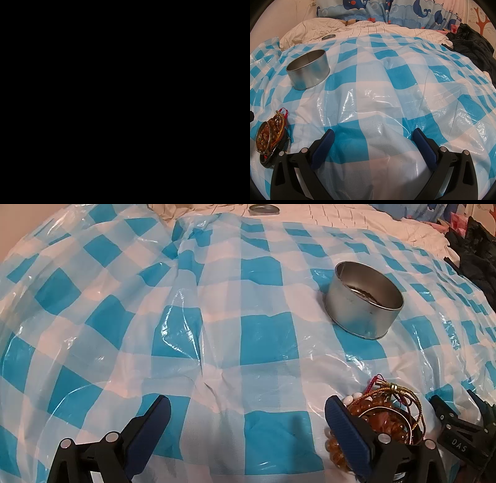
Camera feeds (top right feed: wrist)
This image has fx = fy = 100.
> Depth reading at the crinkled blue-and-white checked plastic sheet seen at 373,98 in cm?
11.9cm
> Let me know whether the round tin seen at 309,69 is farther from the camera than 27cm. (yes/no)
no
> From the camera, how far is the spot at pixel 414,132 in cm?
9.9cm
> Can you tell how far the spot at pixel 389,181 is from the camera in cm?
6.1cm
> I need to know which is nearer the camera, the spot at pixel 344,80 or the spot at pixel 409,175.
the spot at pixel 409,175
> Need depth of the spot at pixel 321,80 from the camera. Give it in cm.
16.7cm
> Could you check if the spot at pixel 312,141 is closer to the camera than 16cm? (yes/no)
yes
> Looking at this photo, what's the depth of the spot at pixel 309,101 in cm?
12.9cm
